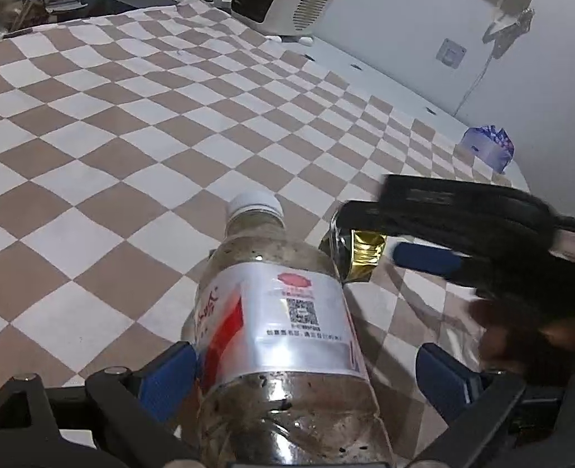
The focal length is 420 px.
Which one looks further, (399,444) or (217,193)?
(217,193)

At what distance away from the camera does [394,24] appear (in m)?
0.838

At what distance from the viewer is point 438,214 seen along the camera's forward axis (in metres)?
0.190

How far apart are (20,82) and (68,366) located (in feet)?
0.872

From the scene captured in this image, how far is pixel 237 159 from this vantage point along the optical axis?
331 mm

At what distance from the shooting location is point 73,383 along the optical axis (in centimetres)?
14.7

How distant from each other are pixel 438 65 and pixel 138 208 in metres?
0.830

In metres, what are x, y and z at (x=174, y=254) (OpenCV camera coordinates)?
(-0.063, 0.011, 0.227)

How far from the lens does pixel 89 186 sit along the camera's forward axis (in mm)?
236

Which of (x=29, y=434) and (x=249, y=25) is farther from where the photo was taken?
(x=249, y=25)

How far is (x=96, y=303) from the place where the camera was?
18.1cm

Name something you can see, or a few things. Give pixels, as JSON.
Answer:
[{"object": "empty clear plastic bottle", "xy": [286, 337]}]

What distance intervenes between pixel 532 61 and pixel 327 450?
96.3 centimetres

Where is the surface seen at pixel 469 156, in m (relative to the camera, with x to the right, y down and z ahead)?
(0.291, -0.127, 0.617)

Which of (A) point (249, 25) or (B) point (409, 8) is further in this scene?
(B) point (409, 8)

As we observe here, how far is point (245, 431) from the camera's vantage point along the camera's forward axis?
0.336 feet

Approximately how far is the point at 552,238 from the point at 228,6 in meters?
0.705

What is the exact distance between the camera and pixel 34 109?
0.884 feet
